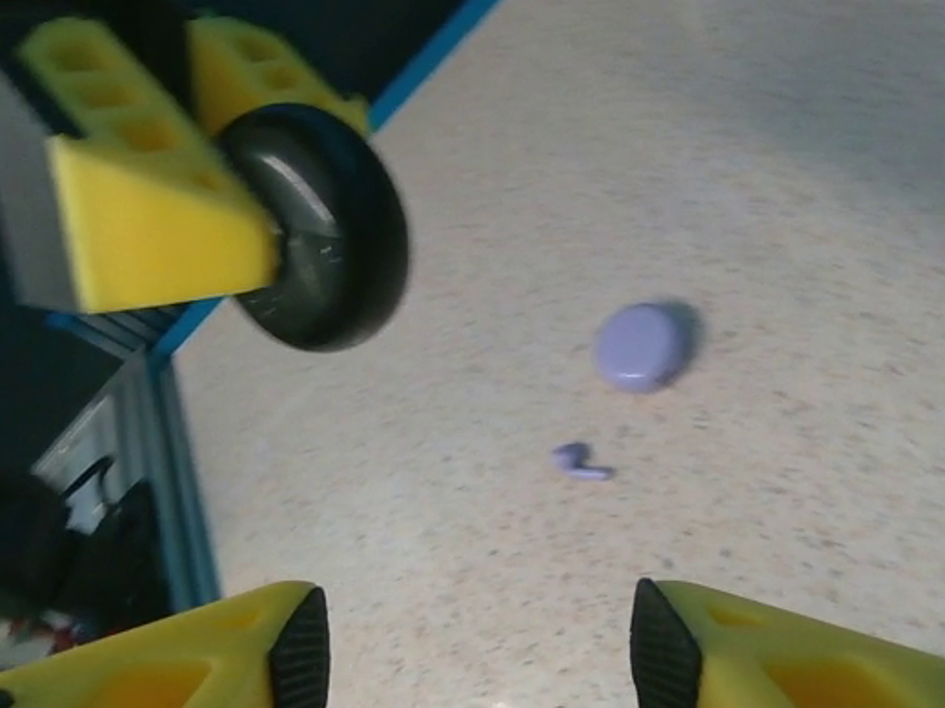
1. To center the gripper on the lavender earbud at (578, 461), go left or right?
right
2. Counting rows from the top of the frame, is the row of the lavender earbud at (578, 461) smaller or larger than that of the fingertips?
smaller
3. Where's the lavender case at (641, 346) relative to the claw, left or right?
right
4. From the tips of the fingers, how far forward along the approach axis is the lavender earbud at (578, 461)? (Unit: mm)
240
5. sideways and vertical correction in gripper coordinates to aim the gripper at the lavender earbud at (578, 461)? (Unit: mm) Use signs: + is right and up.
(54, -144)
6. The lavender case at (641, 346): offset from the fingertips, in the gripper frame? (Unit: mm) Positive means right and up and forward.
(85, -86, 258)
